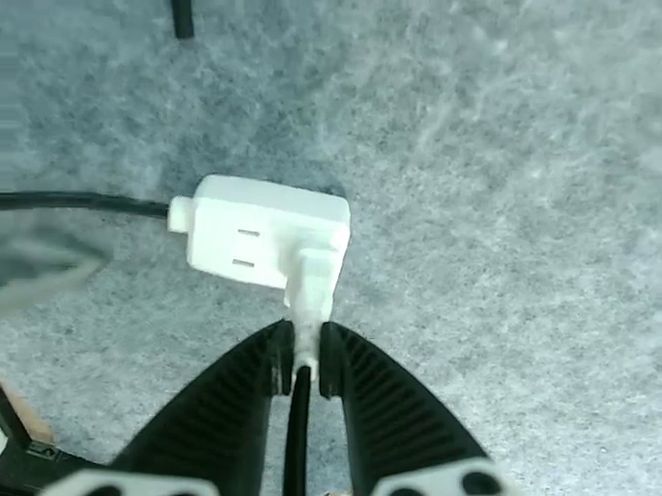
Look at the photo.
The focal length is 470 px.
What's the z-distance of point (357, 94) from the camera? Give it in centimetres. Round it. Don't use digits.
Answer:
fourteen centimetres
Where along the depth axis is point (587, 53), counting from the camera? Give it in centimetres. Round it. Don't use digits.
Answer:
thirteen centimetres
Who's farther from the camera here, the white plug at (313, 279) or point (52, 378)?
Answer:
point (52, 378)
is the camera less than 40 centimetres away from point (76, 364)
Reply YES or NO.
Answer:
YES
For this image, determine the depth of point (392, 183). Give it in centimetres. Round it. Don't use digits.
Answer:
fifteen centimetres
What's the straight distance from point (392, 183) over to point (76, 364)? Give it in centimetres. Round it. Don't use digits.
Answer:
fifteen centimetres
